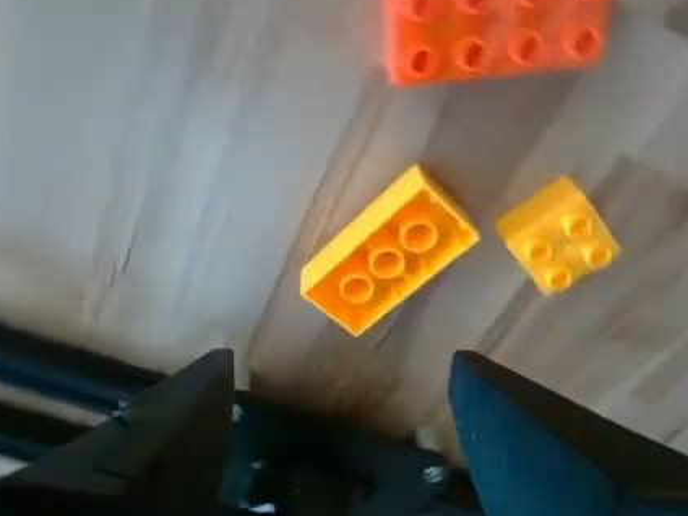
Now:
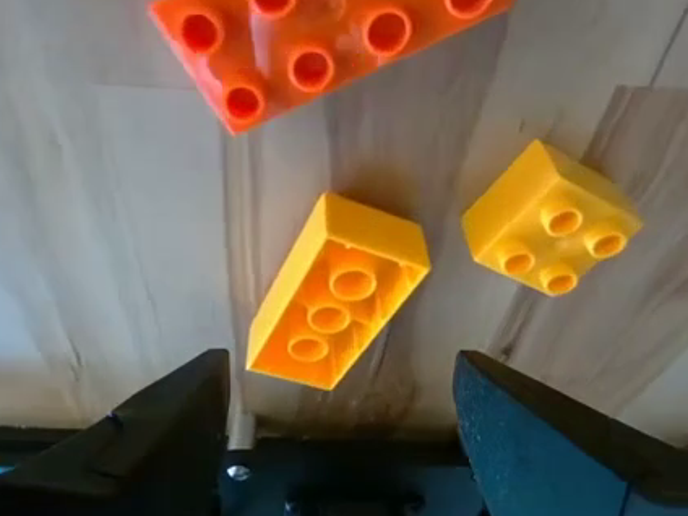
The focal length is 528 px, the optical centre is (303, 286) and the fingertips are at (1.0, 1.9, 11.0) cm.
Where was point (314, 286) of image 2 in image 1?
[388, 230]
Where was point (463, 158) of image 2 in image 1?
[510, 177]
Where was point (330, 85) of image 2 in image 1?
[479, 72]
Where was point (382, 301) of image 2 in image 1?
[428, 261]
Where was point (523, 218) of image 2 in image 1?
[549, 219]
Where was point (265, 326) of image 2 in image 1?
[329, 261]
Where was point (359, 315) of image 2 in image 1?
[407, 268]
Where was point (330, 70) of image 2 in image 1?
[484, 61]
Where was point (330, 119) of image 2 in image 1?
[441, 111]
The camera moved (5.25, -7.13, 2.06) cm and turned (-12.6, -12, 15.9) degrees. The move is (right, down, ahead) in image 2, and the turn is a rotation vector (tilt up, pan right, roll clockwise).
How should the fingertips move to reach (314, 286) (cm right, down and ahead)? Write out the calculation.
Match in image 1: (388, 230)
Lens distortion: small
Corrected for the turn = (388, 230) rotated by (12.6, 12, -15.9) degrees = (476, 61)
Parallax in y = 61 - 286 = -225 px
Pixels from centre = 61 - 286 = -225 px
Depth = (focal length * move down - pixels from centre * move ahead) / parallax = (528 * (-7.13) - (-225) * 2.06) / (-225) = (-3764.64 - (-463.5)) / (-225) = -3301.14 / (-225) = 14.7 cm
Right of the camera = (x - centre x) * depth / focal length = (314 - 303) * 14.7 / 528 = 0.3 cm
Down from the camera = (y - centre y) * depth / focal length = (286 - 286) * 14.7 / 528 = 0.0 cm
Offset = (right, down, depth) - fingertips = (0.3, 0.0, 14.7) - (1.0, 1.9, 11.0) = (-0.7, -1.9, 3.7) cm
Would the fingertips close on that exact spot? no
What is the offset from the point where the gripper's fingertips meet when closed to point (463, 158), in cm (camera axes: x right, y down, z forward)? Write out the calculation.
Match in image 1: (510, 177)
Lens distortion: small
Corrected for the turn = (510, 177) rotated by (12.6, 12, -15.9) degrees = (611, -55)
Parallax in y = -55 - 158 = -213 px
Pixels from centre = -55 - 286 = -341 px
Depth = (focal length * move down - pixels from centre * move ahead) / parallax = (528 * (-7.13) - (-341) * 2.06) / (-213) = (-3764.64 - (-702.46)) / (-213) = -3062.18 / (-213) = 14.4 cm
Right of the camera = (x - centre x) * depth / focal length = (463 - 303) * 14.4 / 528 = 4.4 cm
Down from the camera = (y - centre y) * depth / focal length = (158 - 286) * 14.4 / 528 = -3.5 cm
Offset = (right, down, depth) - fingertips = (4.4, -3.5, 14.4) - (1.0, 1.9, 11.0) = (3.4, -5.4, 3.4) cm
Would the fingertips close on that exact spot? no
